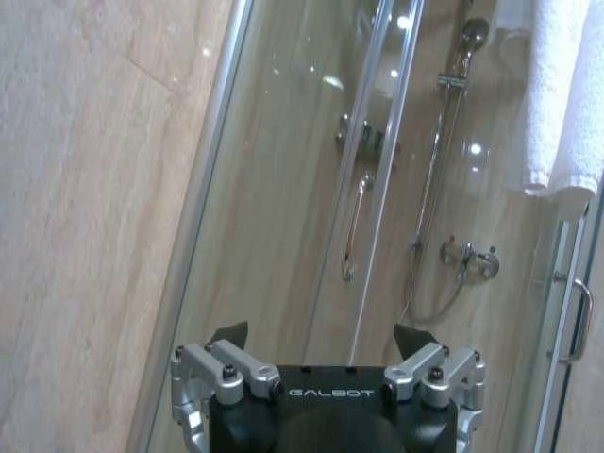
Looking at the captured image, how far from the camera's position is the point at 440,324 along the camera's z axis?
1175mm

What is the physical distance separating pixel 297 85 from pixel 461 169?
0.880 metres

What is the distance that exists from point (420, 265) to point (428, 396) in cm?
120.6

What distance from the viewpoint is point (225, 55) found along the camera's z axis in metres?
0.736

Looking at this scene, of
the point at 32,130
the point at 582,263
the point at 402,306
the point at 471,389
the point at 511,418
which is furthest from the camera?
the point at 402,306

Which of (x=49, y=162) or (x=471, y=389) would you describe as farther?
(x=49, y=162)

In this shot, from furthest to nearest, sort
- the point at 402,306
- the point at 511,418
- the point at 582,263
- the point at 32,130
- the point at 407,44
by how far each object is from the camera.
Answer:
the point at 402,306 > the point at 511,418 > the point at 582,263 > the point at 407,44 > the point at 32,130

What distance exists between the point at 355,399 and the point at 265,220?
0.532 metres

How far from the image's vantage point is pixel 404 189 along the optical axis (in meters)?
1.324

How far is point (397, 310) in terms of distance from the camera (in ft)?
4.123

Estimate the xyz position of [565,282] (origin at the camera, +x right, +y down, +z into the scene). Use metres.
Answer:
(0.602, 0.095, 0.709)

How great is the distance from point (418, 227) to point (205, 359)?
124.3 centimetres

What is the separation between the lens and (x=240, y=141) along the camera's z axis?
0.715m

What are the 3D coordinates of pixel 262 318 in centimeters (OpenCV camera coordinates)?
(-8.3, 13.3, 60.6)

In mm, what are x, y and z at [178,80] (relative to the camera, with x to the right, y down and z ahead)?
(-271, -237, 662)

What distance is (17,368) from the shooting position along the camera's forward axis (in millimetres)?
516

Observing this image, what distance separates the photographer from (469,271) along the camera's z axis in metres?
1.153

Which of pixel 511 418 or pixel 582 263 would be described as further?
pixel 511 418

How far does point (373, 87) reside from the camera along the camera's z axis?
570mm

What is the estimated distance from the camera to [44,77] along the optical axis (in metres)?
0.480

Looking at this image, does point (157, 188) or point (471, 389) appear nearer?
point (471, 389)

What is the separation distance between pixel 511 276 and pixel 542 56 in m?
0.840

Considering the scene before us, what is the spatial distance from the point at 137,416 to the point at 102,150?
449 mm
